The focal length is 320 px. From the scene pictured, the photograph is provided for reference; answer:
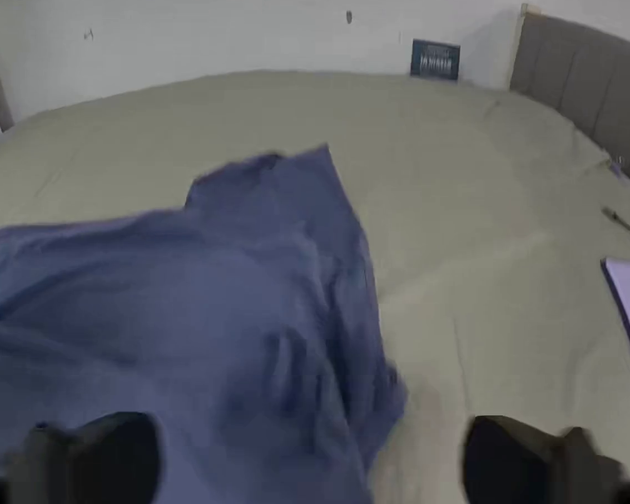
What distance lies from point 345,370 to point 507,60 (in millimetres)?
1230

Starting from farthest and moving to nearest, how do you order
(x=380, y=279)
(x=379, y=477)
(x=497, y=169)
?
(x=497, y=169) > (x=380, y=279) > (x=379, y=477)

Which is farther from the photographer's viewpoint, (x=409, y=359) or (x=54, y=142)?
(x=54, y=142)

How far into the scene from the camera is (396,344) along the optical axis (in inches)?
9.81

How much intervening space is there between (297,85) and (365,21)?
402 millimetres

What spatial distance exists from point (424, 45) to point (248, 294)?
109.6 centimetres

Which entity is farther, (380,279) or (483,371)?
(380,279)

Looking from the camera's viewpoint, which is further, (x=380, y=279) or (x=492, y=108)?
(x=492, y=108)

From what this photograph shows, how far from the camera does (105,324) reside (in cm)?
23.5

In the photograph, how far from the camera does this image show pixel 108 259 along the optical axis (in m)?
0.281

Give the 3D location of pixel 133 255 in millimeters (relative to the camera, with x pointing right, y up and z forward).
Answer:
(-184, -1, 286)

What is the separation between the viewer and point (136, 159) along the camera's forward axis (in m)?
0.483

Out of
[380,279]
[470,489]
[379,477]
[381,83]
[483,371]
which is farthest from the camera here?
[381,83]

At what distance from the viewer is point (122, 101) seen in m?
0.826

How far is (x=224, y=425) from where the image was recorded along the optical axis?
0.605 ft

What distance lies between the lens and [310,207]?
0.314m

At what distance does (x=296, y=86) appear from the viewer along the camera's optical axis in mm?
767

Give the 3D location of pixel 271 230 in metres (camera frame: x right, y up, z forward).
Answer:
(-0.040, 0.021, 0.291)

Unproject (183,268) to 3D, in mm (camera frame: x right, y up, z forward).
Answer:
(-119, -14, 270)

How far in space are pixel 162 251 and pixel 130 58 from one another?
1119mm

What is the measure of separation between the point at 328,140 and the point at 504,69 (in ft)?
3.047

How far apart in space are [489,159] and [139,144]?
0.630 meters

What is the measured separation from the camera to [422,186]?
406mm
